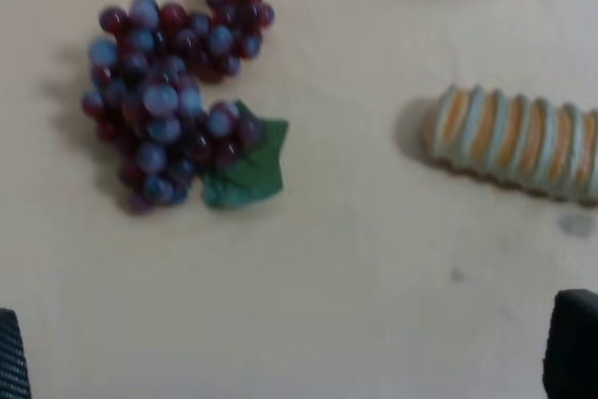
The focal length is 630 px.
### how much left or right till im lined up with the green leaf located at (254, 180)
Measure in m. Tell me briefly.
Measured left/right from the fingertips, the green leaf located at (254, 180) sits 0.008m to the left.

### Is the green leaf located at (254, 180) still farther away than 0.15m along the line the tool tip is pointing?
Yep

